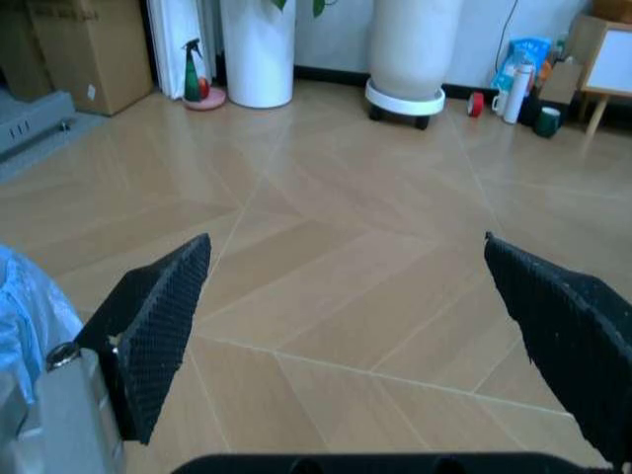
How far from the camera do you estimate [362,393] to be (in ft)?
2.041

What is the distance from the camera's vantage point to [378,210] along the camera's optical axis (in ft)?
3.454

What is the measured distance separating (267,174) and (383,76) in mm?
721

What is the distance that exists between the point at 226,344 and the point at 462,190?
3.068 ft

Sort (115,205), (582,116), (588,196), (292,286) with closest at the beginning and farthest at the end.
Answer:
1. (292,286)
2. (115,205)
3. (588,196)
4. (582,116)

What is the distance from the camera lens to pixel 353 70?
2.002 meters

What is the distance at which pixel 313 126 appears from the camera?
1517 millimetres

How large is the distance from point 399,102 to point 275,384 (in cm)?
121.0

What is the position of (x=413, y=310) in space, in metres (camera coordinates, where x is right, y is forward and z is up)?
(0.240, 0.771, -0.129)

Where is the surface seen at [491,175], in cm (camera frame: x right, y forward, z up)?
(70.7, 126.6, 19.1)

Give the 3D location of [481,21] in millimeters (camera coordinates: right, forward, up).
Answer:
(916, 1732, 892)

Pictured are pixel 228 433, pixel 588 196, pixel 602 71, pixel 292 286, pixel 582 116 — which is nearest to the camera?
pixel 228 433

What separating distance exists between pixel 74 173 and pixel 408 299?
3.812ft

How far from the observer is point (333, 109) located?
170.1cm

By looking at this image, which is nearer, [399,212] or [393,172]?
[399,212]

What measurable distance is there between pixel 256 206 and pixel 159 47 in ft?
3.402

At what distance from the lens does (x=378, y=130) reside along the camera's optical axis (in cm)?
151.6

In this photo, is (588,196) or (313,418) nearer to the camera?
(313,418)

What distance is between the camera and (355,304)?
77.4cm

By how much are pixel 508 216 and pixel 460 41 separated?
108.1 centimetres

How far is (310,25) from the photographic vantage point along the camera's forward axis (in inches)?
76.29

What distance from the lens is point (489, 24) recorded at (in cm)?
173.1

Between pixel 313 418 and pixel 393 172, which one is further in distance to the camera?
pixel 393 172
